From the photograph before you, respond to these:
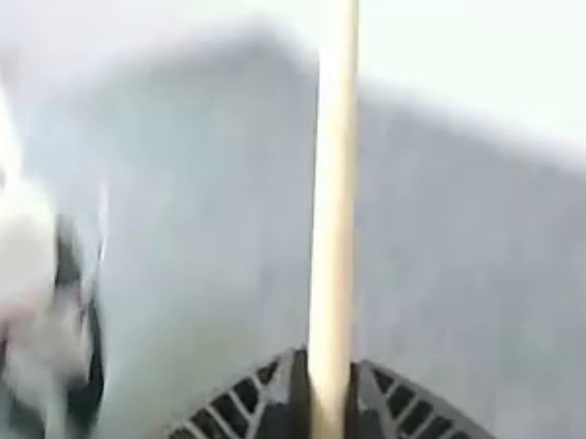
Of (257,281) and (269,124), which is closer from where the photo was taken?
(257,281)

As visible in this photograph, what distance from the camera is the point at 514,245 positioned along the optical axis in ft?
1.51

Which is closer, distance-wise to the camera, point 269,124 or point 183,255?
point 183,255

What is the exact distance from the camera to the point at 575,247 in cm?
45.2

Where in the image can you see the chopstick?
(332,179)

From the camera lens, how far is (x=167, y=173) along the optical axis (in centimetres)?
54.5

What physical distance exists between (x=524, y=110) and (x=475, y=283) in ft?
0.55

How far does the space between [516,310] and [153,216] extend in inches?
8.22

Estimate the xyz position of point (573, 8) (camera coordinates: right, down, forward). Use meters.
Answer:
(0.164, -0.124, 0.504)

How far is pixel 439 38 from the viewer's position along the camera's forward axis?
1.961 feet

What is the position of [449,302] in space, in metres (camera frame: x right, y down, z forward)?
(0.075, 0.040, 0.421)

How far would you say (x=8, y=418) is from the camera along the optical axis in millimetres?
347

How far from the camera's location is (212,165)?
1.805 feet

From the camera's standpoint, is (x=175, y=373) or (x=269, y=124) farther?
(x=269, y=124)

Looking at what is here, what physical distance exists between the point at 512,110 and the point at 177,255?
24.0cm

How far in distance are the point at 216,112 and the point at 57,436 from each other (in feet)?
0.97

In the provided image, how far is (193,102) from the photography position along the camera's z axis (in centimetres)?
62.2

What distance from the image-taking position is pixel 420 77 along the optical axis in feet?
2.04
